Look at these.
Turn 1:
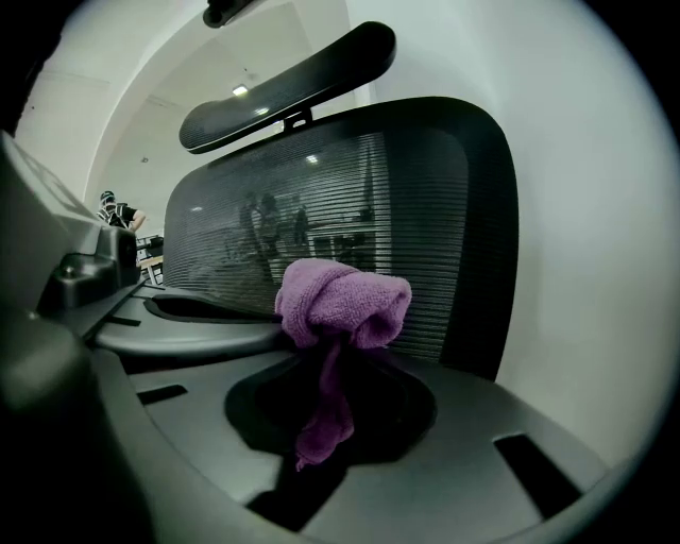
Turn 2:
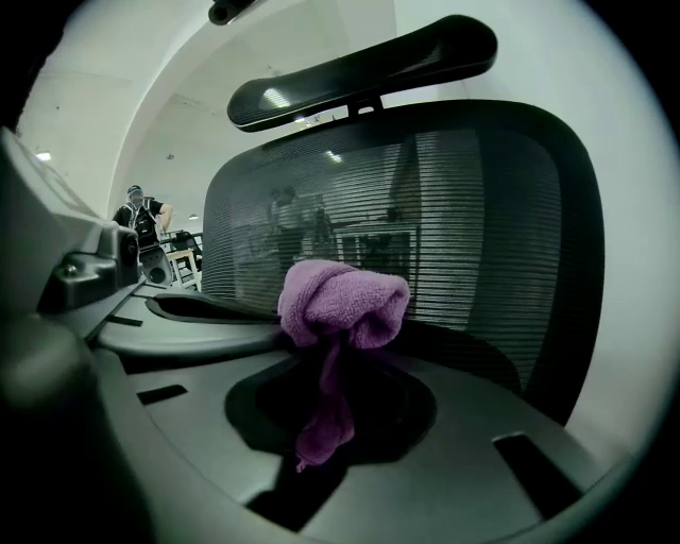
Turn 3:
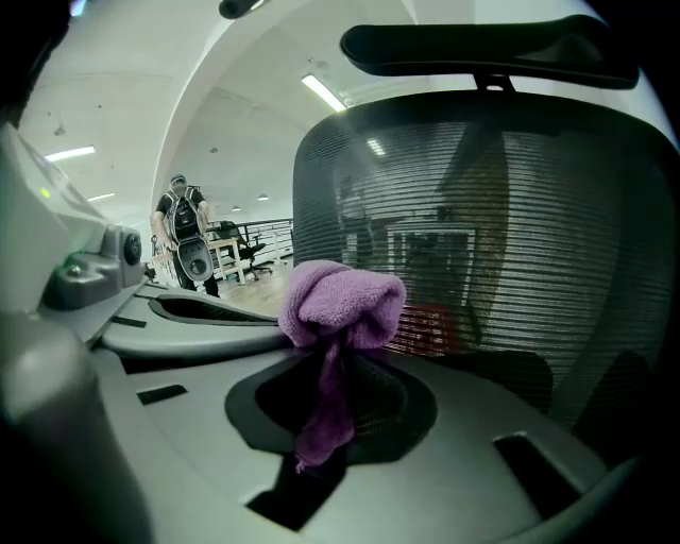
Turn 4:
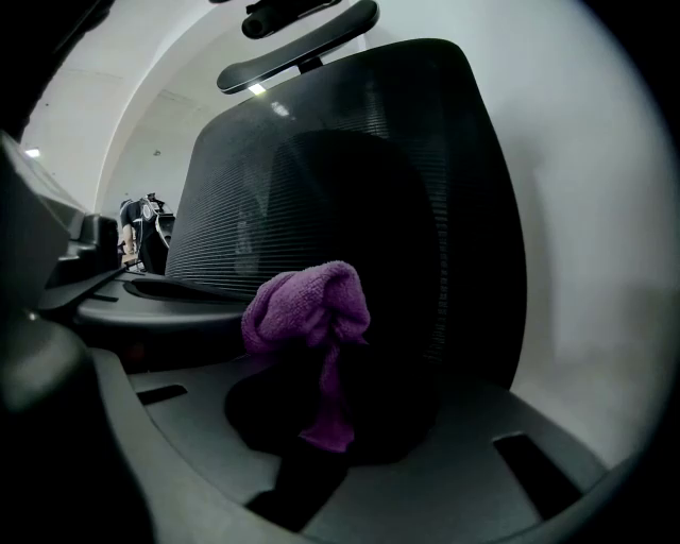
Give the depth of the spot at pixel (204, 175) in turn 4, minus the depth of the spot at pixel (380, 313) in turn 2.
11.8 cm

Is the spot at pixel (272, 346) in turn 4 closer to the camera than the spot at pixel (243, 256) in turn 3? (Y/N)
Y

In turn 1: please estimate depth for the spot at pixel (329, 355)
9.5 cm

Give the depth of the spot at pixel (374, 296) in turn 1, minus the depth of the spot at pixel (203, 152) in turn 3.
-247.2 cm

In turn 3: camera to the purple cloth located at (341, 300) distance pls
8.7 cm

